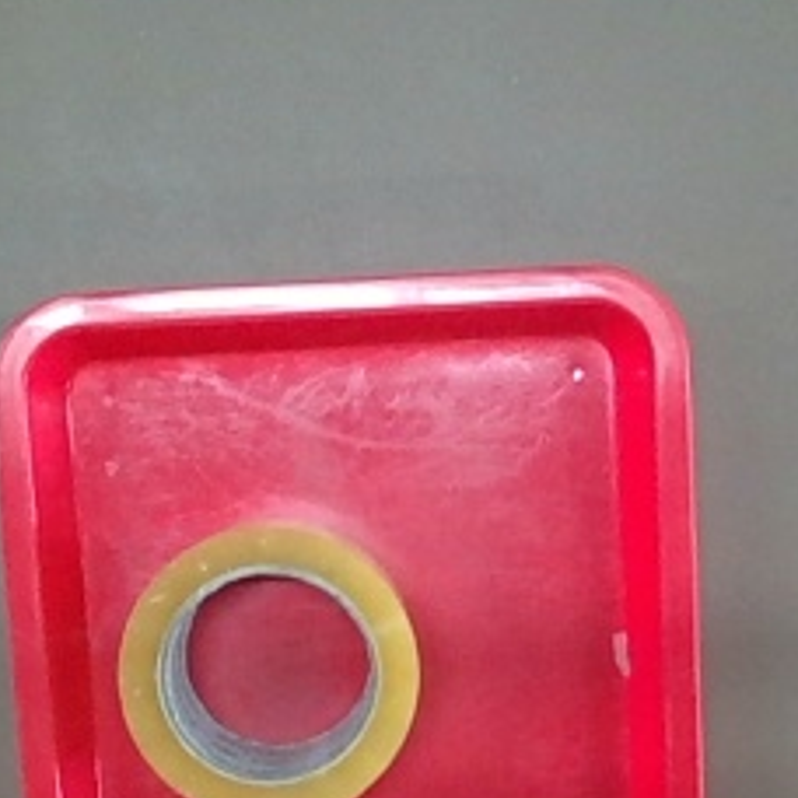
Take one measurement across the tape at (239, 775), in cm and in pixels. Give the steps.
Real span ≈ 10.9 cm
Edge pixels: (120, 673), (418, 673)
Span in the image = 418 − 120 = 298 px
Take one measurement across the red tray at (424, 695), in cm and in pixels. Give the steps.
Real span ≈ 26.9 cm
Edge pixels: (19, 716), (697, 682)
Span in the image = √((697 − 19)² + (716 − 682)²) = 679 px
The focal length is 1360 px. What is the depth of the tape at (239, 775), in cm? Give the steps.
Distance from the camera = focal length × real span / span in the image = 1360 × 10.9 / 298 = 49.7 cm
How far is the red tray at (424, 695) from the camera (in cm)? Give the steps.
Distance from the camera = focal length × real span / span in the image = 1360 × 26.9 / 679 = 53.9 cm
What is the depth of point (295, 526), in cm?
54.7
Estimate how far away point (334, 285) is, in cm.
52.1
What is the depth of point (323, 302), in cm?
51.8
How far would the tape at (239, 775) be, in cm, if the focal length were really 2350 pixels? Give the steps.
Distance from the camera = focal length × real span / span in the image = 2350 × 10.9 / 298 = 86.0 cm
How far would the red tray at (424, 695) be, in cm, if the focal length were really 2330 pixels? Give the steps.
Distance from the camera = focal length × real span / span in the image = 2330 × 26.9 / 679 = 92.3 cm
